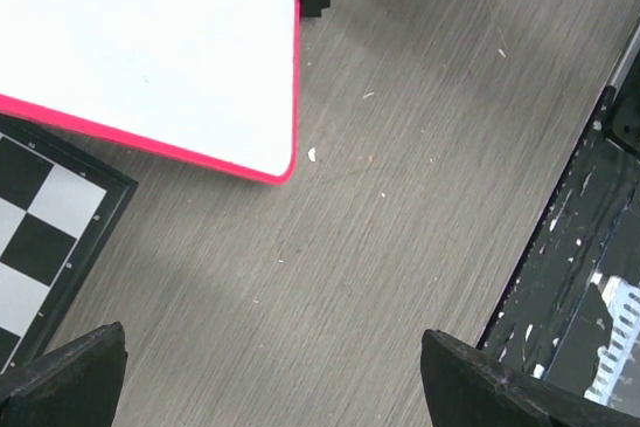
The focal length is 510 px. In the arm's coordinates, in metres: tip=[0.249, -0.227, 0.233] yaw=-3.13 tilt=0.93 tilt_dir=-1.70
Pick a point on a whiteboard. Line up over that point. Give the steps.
Whiteboard: at (158, 71)
Where the gripper would land: (218, 315)
Error right in the picture ≈ -0.039 m
Error up in the picture ≈ 0.119 m
Picture right, in the arm's axes = (cos(yaw), sin(yaw)) = (cos(-3.13), sin(-3.13)) = (-1.000, -0.012)
Picture up, in the arm's axes = (-sin(yaw), cos(yaw)) = (0.012, -1.000)
Move = error right × picture right + error up × picture up = -0.039 × (-1.000, -0.012) + 0.119 × (0.012, -1.000) = (0.040, -0.119) m
Target = tip + move = (0.249, -0.227) + (0.040, -0.119) = (0.289, -0.346) m
Length of the move = √(0.040² + (-0.119)²) = 0.126 m
Lined up before moving (within 0.02 m)? 0.126 ≥ 0.02, so no
